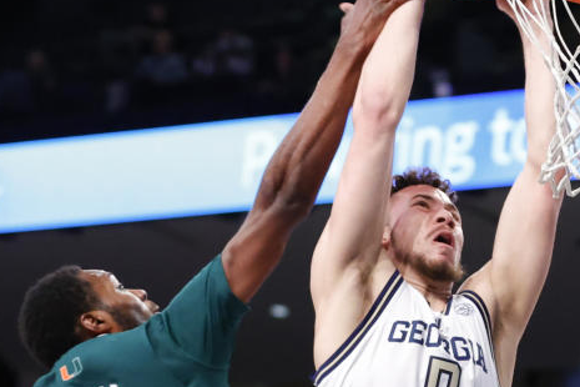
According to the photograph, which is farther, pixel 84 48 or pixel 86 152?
pixel 84 48

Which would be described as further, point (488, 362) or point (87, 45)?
point (87, 45)

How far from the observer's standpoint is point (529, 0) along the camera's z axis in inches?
173

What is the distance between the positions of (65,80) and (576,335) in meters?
6.18

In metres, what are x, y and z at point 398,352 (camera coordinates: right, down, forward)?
(0.25, 0.36, 3.69)

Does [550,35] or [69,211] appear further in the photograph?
[69,211]

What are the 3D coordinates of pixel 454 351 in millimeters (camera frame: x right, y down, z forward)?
(382, 366, 3730)

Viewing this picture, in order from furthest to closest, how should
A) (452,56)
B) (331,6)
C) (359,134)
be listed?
(331,6)
(452,56)
(359,134)

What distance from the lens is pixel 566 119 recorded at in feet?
13.6

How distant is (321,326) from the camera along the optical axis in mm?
3803

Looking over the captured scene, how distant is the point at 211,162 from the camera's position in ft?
45.3

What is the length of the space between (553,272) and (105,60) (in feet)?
17.8

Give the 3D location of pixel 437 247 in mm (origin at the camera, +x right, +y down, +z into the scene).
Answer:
(354, 131, 3877)

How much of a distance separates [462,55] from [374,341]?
10.2 metres

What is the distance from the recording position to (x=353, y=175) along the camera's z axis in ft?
12.2

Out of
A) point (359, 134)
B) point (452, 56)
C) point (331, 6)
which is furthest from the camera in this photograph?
point (331, 6)

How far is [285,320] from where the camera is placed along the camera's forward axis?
57.8 feet

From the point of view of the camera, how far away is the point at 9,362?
1966 centimetres

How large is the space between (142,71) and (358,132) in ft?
40.4

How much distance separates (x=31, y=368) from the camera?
64.8ft

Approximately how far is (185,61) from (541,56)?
11882 millimetres

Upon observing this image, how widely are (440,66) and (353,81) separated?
10.3 meters

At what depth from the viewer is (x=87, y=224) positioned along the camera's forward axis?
14393mm
